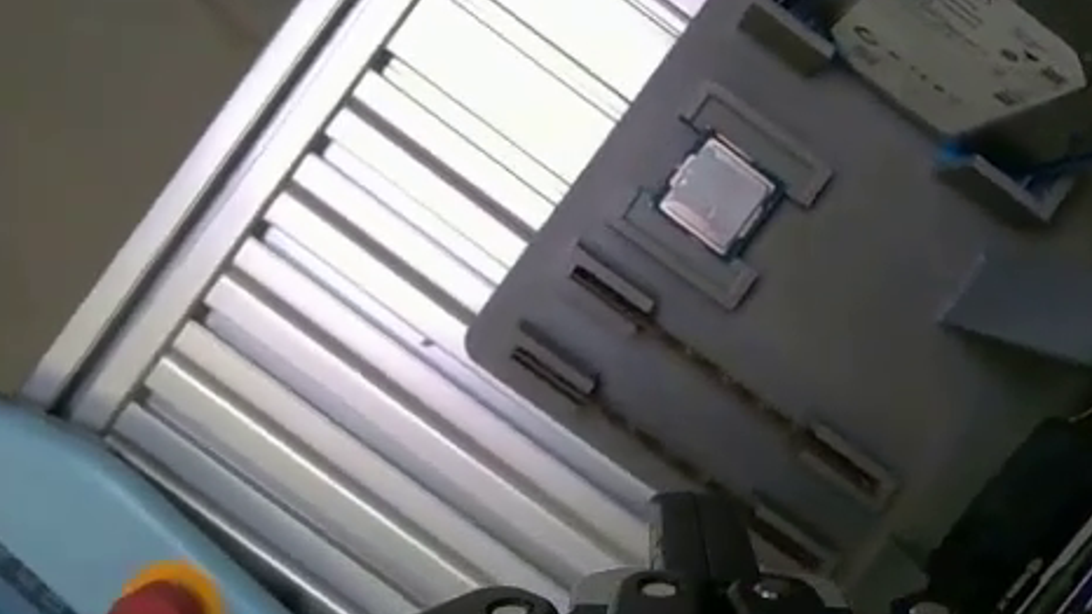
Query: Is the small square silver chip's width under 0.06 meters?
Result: yes
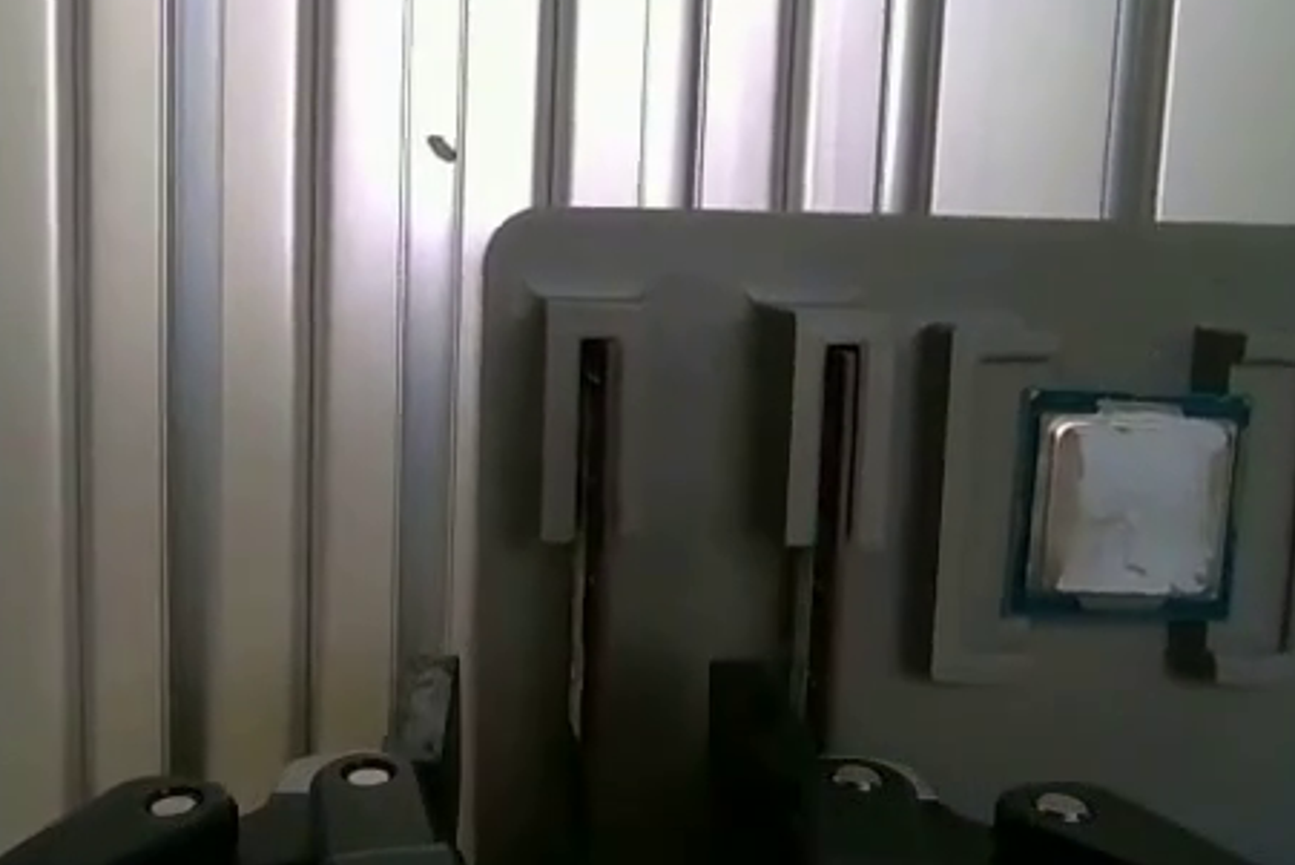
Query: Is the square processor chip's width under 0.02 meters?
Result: no
